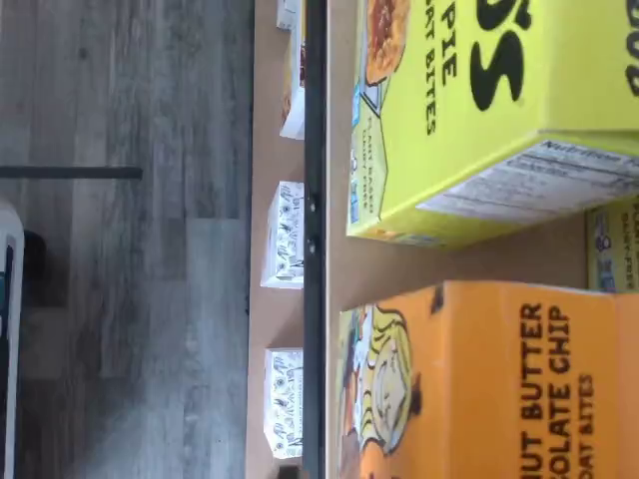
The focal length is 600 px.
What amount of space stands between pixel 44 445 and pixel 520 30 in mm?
944

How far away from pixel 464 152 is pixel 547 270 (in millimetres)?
149

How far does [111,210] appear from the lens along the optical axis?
0.953 meters

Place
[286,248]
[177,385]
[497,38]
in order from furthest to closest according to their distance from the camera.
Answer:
[177,385], [286,248], [497,38]

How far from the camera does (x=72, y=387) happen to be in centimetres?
90.6

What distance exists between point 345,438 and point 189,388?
29.76 inches

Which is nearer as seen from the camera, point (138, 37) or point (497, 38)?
point (497, 38)

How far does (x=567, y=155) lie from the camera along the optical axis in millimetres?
137

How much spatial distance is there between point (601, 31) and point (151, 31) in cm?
99.8

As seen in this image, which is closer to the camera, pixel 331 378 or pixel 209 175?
pixel 331 378

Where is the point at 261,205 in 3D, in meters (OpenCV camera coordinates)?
(-0.103, -0.070, 0.923)

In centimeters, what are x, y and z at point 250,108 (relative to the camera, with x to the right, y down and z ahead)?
(-13.2, -24.0, 101.7)

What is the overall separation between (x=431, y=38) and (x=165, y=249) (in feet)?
2.724

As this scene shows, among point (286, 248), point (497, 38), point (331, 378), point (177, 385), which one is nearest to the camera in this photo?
point (497, 38)

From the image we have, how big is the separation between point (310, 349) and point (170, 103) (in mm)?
791

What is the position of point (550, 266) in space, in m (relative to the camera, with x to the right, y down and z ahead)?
(0.106, 0.008, 0.287)

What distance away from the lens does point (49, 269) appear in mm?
925

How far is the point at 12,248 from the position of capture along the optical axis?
2.159 feet

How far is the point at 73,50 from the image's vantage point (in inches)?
38.65

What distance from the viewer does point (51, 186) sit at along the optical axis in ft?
3.097

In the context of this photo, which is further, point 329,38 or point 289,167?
point 289,167

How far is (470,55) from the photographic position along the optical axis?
0.158m

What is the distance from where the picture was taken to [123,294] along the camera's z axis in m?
0.938
